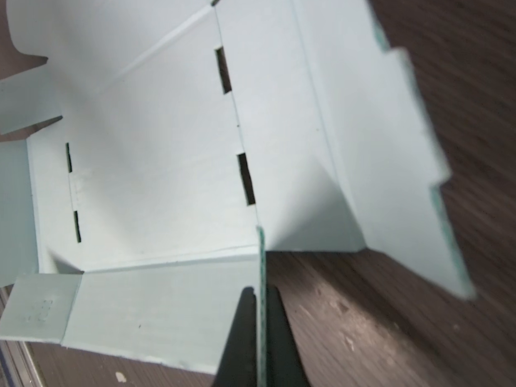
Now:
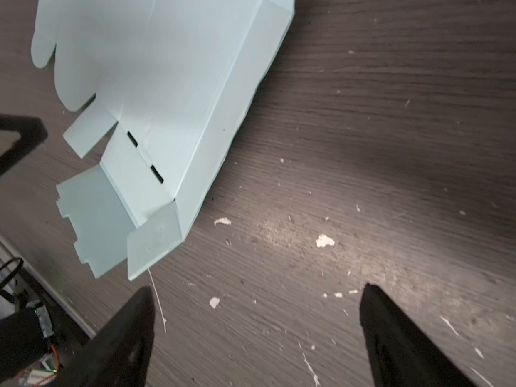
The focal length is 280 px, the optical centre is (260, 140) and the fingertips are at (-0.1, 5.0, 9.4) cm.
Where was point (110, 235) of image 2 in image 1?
[5, 251]
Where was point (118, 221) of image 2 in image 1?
[22, 237]
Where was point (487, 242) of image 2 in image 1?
out of view
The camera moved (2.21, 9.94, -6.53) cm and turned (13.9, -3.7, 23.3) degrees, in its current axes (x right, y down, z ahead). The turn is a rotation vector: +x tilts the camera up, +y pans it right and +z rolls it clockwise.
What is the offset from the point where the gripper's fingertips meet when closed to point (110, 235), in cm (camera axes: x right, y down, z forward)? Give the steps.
In image 1: (5, 251)
Lens distortion: small
With the camera's turn undone = (5, 251) rotated by (-13.9, 3.7, -23.3) degrees = (79, 437)
Parallax in y = 437 - 235 = 202 px
Pixels from centre = 437 - 140 = 297 px
Depth = (focal length * move down - pixels from centre * move ahead) / parallax = (280 * 9.94 - 297 * (-6.53)) / 202 = (2783.2 - (-1939.41)) / 202 = 4722.61 / 202 = 23.4 cm
Right of the camera ≈ -12.5 cm
Down from the camera ≈ 7.5 cm
Offset = (right, down, depth) - fingertips = (-12.5, 7.5, 23.4) - (-0.1, 5.0, 9.4) = (-12.4, 2.5, 14.0) cm
Would closing now pinch that exact spot? no
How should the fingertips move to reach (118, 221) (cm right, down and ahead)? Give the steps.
In image 1: (22, 237)
Lens distortion: small
With the camera's turn undone = (22, 237) rotated by (-13.9, 3.7, -23.3) degrees = (92, 411)
Parallax in y = 411 - 221 = 190 px
Pixels from centre = 411 - 140 = 271 px
Depth = (focal length * move down - pixels from centre * move ahead) / parallax = (280 * 9.94 - 271 * (-6.53)) / 190 = (2783.2 - (-1769.63)) / 190 = 4552.83 / 190 = 24.0 cm
Right of the camera ≈ -12.1 cm
Down from the camera ≈ 6.5 cm
Offset = (right, down, depth) - fingertips = (-12.1, 6.5, 24.0) - (-0.1, 5.0, 9.4) = (-12.0, 1.5, 14.6) cm
Would closing now pinch that exact spot? no
